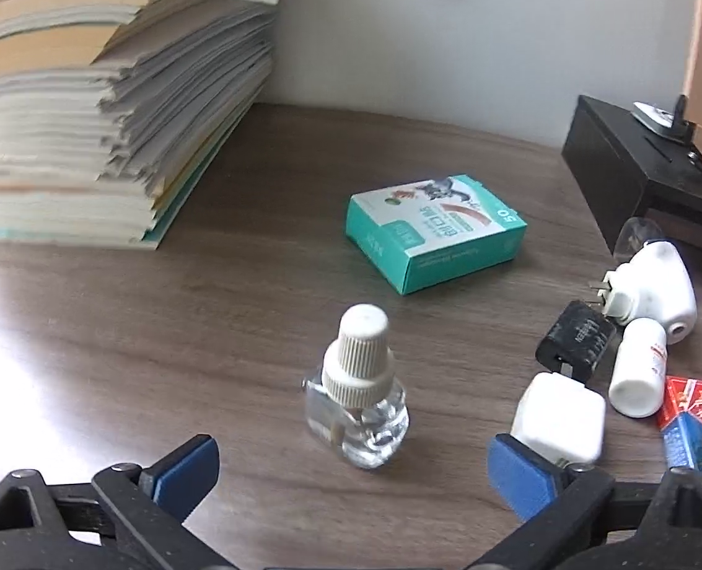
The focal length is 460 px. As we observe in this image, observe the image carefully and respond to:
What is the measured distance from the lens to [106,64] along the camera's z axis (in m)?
0.21

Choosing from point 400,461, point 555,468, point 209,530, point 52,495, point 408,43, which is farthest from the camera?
point 408,43

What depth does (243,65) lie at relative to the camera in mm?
394

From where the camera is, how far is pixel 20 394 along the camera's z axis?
0.20 meters

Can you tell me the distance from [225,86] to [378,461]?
0.33 metres

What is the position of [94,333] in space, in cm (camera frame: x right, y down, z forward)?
(-15.0, 2.5, 24.0)

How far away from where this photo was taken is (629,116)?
39.8 cm

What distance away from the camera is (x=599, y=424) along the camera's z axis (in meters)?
0.19

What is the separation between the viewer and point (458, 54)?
45.0 cm

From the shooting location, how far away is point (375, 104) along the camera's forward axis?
1.655 feet

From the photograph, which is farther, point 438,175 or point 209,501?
point 438,175

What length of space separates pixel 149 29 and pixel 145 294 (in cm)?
17.3

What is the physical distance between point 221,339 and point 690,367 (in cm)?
30.6

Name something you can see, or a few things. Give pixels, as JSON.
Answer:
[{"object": "small clear bottle", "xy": [357, 401]}]

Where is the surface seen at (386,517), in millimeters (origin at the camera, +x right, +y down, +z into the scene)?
(15, 98, 179)

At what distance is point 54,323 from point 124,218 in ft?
0.28

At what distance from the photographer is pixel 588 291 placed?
0.30 m

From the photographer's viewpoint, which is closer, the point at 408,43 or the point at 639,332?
the point at 639,332
